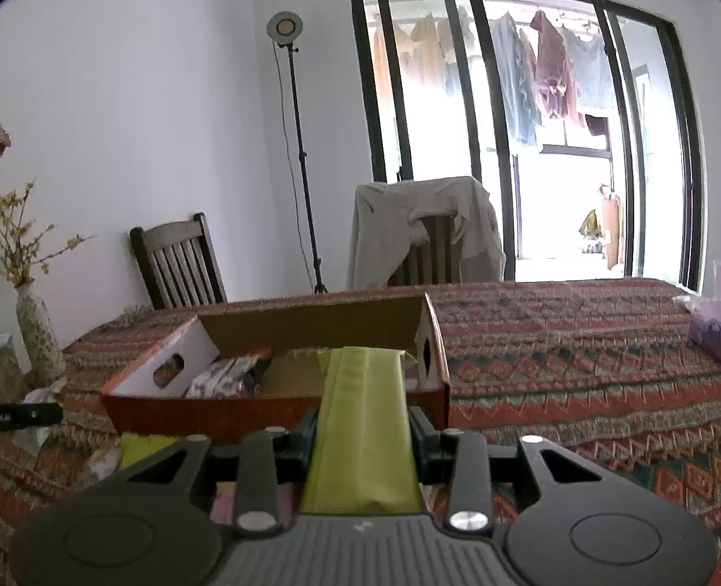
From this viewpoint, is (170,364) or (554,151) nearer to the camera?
(170,364)

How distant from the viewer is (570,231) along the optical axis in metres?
3.30

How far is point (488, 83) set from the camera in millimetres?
1779

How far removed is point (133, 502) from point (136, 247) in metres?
1.07

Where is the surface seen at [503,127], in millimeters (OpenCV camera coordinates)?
(817, -983, 1835)

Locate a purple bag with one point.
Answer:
(718, 329)

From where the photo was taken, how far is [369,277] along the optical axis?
1.29m

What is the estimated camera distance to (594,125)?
2799 millimetres

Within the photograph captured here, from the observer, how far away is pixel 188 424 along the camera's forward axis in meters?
0.27

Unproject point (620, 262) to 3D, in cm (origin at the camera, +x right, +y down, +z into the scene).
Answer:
(274.2, -39.7, 310.2)

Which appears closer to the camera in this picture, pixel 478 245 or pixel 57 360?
pixel 57 360

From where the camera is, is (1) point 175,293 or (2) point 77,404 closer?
(2) point 77,404

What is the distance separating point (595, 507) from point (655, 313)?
0.62 m

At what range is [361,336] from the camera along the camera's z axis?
1.556ft

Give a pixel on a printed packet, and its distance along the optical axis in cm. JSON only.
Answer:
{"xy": [228, 377], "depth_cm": 36.0}

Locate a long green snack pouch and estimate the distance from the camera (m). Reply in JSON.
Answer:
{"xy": [360, 425], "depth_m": 0.100}

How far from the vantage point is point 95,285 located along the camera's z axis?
0.77 metres

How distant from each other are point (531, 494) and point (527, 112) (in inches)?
108.12

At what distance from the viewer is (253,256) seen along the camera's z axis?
5.775 ft

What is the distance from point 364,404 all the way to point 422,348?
294mm
